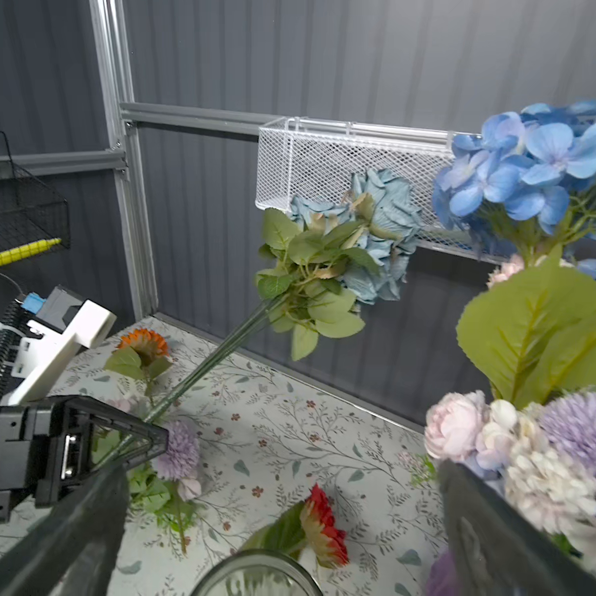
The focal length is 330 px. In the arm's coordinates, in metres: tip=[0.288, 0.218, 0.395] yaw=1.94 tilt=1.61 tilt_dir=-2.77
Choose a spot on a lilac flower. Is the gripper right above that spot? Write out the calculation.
Lilac flower: at (179, 443)
Where the gripper would land: below the picture
Error right in the picture ≈ -0.111 m
Error up in the picture ≈ 0.234 m
Picture right, in the arm's axes = (cos(yaw), sin(yaw)) = (cos(1.94), sin(1.94)) = (-0.361, 0.933)
Picture up, in the arm's axes = (-sin(yaw), cos(yaw)) = (-0.933, -0.361)
Move = error right × picture right + error up × picture up = -0.111 × (-0.361, 0.933) + 0.234 × (-0.933, -0.361) = (-0.178, -0.188) m
New position = tip + move = (0.288, 0.218) + (-0.178, -0.188) = (0.110, 0.030) m
Distance to move = √((-0.178)² + (-0.188)²) = 0.259 m
Lined up (within 0.02 m)? 0.259 ≥ 0.02, so no
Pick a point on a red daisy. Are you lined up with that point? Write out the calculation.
Red daisy: at (324, 527)
Where the gripper would land: below the picture
Error right in the picture ≈ 0.069 m
Error up in the picture ≈ 0.186 m
Picture right, in the arm's axes = (cos(yaw), sin(yaw)) = (cos(1.94), sin(1.94)) = (-0.361, 0.933)
Picture up, in the arm's axes = (-sin(yaw), cos(yaw)) = (-0.933, -0.361)
Move = error right × picture right + error up × picture up = 0.069 × (-0.361, 0.933) + 0.186 × (-0.933, -0.361) = (-0.198, -0.003) m
New position = tip + move = (0.288, 0.218) + (-0.198, -0.003) = (0.090, 0.215) m
Distance to move = √((-0.198)² + (-0.003)²) = 0.198 m
Lined up (within 0.02 m)? 0.198 ≥ 0.02, so no
